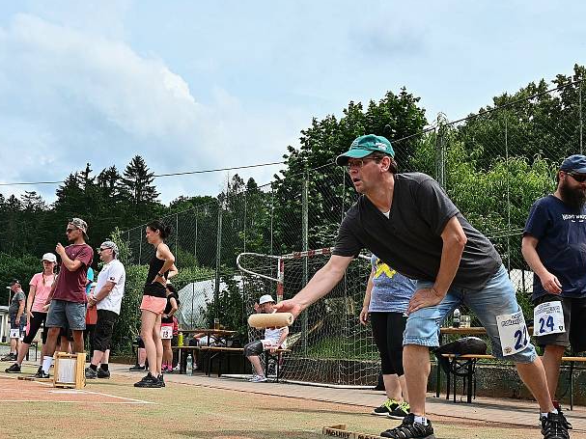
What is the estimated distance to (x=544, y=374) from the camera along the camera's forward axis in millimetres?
5456

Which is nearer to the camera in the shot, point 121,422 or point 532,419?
point 121,422

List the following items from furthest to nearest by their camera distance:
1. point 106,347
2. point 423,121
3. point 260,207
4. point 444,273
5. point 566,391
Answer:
point 423,121 → point 260,207 → point 106,347 → point 566,391 → point 444,273

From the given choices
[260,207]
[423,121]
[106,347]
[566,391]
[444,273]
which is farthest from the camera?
[423,121]

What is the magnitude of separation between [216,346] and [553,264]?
1099 cm

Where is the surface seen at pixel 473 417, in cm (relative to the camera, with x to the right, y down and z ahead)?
(164, 180, 800)

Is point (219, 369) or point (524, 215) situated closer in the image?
point (524, 215)

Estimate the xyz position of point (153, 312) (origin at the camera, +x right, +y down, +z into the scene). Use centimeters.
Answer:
(-158, 105, 998)

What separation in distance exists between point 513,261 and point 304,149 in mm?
19115

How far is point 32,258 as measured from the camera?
70.7 meters

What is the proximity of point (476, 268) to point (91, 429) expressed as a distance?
2.36 meters

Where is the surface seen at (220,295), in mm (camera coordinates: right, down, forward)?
(-1487, 1566, 18078)

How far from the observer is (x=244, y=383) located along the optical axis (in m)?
13.7

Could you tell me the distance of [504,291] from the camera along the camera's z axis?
17.1 feet

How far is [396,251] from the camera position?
5.08m

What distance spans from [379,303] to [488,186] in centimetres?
453

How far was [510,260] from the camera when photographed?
10943 millimetres

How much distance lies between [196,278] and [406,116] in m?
14.0

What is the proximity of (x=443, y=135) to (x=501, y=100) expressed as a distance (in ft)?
122

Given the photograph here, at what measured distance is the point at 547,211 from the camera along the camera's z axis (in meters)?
6.38

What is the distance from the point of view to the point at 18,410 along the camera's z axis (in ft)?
19.6

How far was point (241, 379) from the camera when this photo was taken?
15.2 metres

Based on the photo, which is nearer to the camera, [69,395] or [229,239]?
[69,395]
